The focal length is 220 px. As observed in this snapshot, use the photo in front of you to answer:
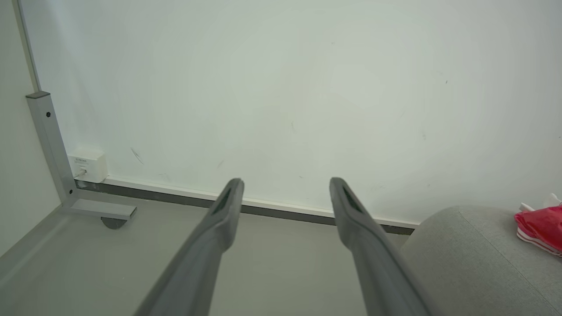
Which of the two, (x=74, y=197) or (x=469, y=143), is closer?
(x=74, y=197)

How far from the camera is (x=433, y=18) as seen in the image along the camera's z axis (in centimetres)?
52.1

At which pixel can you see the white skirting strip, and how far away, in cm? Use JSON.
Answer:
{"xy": [285, 206], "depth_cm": 80.1}

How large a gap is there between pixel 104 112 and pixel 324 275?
32.55 inches

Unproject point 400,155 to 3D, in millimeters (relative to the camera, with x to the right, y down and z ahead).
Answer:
(404, -42, 719)

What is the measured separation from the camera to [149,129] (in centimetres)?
63.8

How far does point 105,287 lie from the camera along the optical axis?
49.3cm

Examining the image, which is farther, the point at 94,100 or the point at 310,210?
the point at 310,210

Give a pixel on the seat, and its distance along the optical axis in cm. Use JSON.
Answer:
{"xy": [474, 263], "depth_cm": 43.9}

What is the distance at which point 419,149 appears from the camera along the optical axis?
27.99 inches

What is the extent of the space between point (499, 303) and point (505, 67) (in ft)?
2.084

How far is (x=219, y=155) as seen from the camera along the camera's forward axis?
69.2cm

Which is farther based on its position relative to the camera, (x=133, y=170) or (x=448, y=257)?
(x=133, y=170)

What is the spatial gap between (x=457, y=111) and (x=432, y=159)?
0.171m

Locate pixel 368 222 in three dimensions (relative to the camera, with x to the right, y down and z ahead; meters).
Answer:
(0.031, 0.020, 0.076)

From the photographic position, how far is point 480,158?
2.415ft

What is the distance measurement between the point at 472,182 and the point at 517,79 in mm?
376

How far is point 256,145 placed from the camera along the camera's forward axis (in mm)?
680

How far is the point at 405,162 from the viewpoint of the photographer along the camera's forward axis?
73.4 cm
